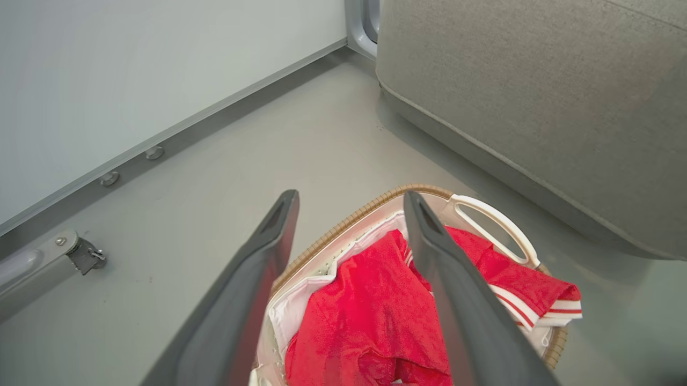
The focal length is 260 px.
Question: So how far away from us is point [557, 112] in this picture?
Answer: Somewhere near 30.3 centimetres.

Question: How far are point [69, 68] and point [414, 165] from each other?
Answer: roughly 60.8 centimetres

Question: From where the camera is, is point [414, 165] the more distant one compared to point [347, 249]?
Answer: yes

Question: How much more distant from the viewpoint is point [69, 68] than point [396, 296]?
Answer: Roughly 8.8 centimetres.

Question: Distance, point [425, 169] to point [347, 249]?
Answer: Roughly 27.7 centimetres in a straight line.

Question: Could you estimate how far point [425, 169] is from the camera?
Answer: It's 53.3 centimetres away.

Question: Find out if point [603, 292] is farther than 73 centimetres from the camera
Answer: no

